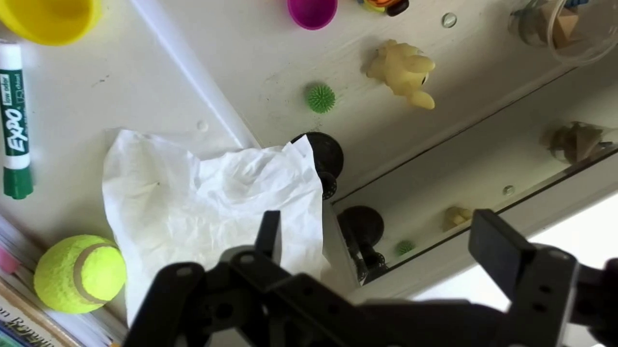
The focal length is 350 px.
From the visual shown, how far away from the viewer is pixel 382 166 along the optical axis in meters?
0.568

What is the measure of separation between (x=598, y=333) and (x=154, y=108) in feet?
0.947

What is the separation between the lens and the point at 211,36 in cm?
45.6

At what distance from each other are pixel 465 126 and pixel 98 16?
0.493 meters

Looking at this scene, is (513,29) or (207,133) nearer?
(207,133)

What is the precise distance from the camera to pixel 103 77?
0.263m

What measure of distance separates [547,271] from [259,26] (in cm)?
43.8

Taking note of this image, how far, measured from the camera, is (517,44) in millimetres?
499

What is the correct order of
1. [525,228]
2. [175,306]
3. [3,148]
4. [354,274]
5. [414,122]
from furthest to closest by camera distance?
[414,122], [354,274], [525,228], [3,148], [175,306]

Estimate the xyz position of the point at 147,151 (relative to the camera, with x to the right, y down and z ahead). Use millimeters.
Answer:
(-135, -20, 291)

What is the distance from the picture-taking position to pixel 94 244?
0.285 m

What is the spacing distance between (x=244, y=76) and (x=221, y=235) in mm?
243

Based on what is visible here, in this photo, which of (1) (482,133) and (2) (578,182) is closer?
(2) (578,182)

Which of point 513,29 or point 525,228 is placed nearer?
point 525,228

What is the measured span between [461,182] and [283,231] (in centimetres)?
37.1

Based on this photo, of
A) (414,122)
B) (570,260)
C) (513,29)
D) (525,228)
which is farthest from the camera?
(414,122)

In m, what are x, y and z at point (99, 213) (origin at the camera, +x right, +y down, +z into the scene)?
(-0.187, 0.033, 0.312)

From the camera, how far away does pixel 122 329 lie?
13.85 inches

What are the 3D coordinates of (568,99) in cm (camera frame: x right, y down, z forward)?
(38.2, -11.4, 52.8)

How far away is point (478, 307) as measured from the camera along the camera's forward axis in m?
0.095

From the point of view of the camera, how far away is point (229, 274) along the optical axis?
11.2cm

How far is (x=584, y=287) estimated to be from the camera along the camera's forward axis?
112mm

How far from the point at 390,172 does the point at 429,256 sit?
0.757ft
